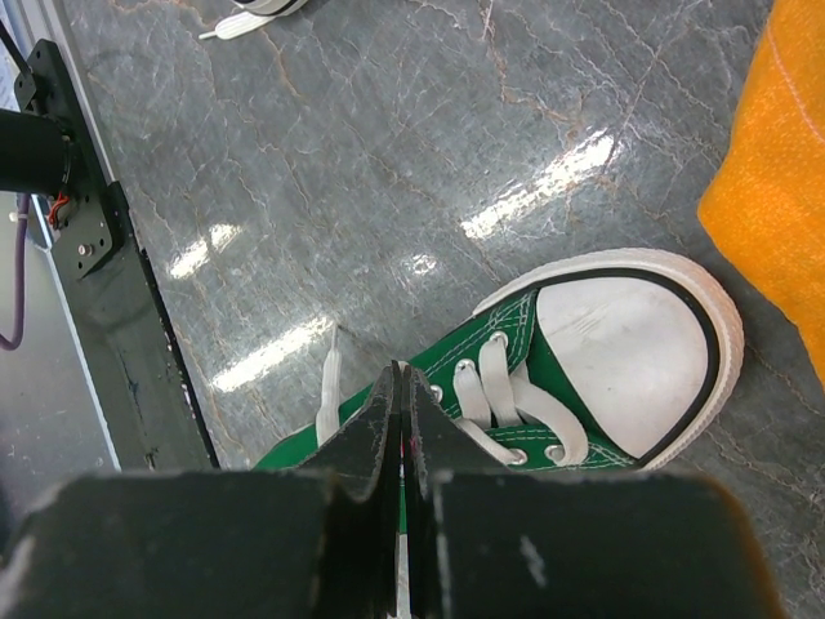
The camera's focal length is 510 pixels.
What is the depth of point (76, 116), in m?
0.405
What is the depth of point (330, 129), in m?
0.284
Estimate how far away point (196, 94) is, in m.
0.341
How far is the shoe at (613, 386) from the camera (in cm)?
18.9
